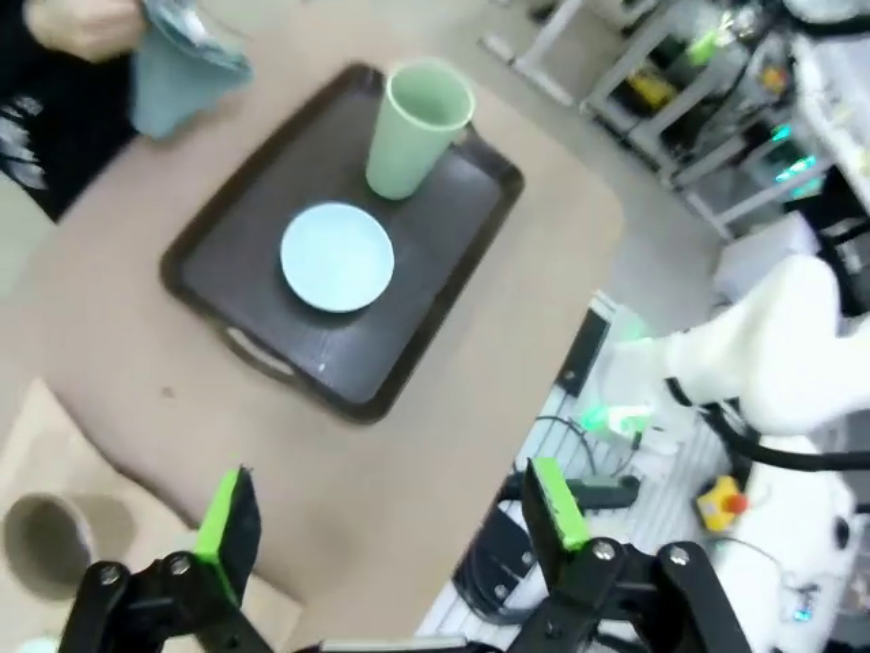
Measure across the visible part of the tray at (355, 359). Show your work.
True size ≈ 28.7 cm
Edges: (238, 170), (453, 302)
Size in the image = √((453 - 238)² + (302 - 170)²) = 252 px
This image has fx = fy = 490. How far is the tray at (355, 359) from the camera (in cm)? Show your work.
Distance from the camera = focal length × true size / size in the image = 490 × 28.7 / 252 = 55.8 cm
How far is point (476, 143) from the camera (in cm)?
61.9
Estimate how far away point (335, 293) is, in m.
0.473
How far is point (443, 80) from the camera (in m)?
0.458
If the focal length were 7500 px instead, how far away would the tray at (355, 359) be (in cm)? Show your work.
Distance from the camera = focal length × true size / size in the image = 7500 × 28.7 / 252 = 854.2 cm
